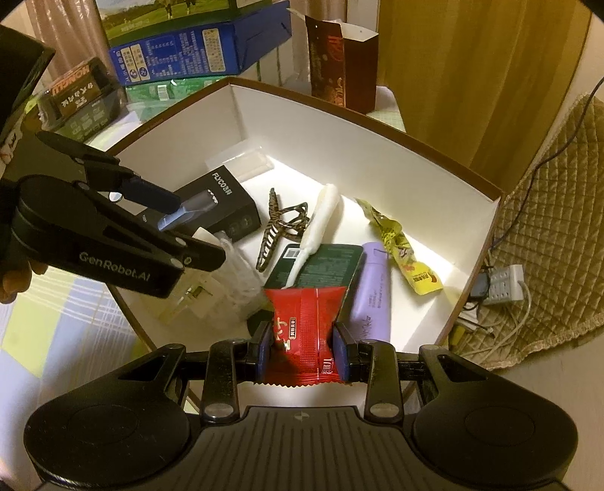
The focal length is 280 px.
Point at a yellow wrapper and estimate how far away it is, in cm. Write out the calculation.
Pixel: (400, 242)
Opposite edges: (387, 252), (407, 238)
Size in pixels = sqrt((407 - 387)^2 + (252 - 238)^2) = 24 px
Physical size ≈ 2.2 cm
Distance = focal length * physical size / size in pixels = 280 * 2.2 / 24 = 25.7 cm
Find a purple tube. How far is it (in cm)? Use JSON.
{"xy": [372, 291], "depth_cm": 23.8}
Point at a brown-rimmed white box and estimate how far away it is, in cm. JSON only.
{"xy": [378, 125], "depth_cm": 22.1}
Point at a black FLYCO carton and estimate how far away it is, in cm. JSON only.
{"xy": [223, 204], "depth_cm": 27.3}
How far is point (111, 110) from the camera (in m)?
0.466
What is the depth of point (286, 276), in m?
0.256
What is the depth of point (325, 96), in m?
0.404
